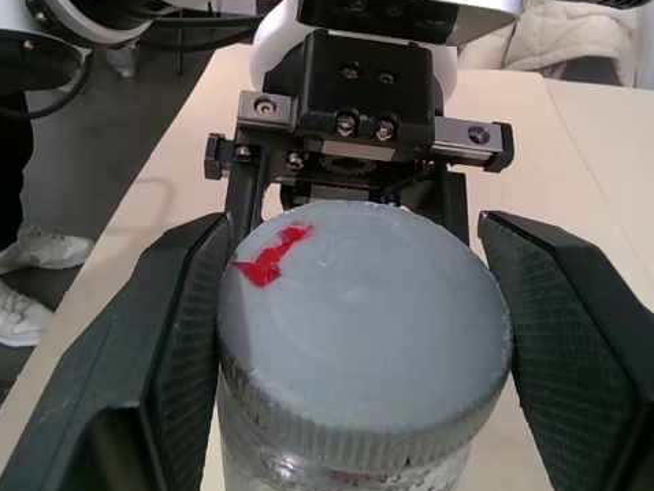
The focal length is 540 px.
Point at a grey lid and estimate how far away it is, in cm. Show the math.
Location: (367, 326)
Endpoints: (220, 337), (509, 337)
Size in pixels = 509 - 220 = 289 px
Physical size: about 4.4 cm
Distance = focal length * physical size / size in pixels = 540 * 4.4 / 289 = 8.2 cm
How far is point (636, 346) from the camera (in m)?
0.061
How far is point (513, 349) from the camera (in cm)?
8.7
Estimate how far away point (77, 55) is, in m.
0.270
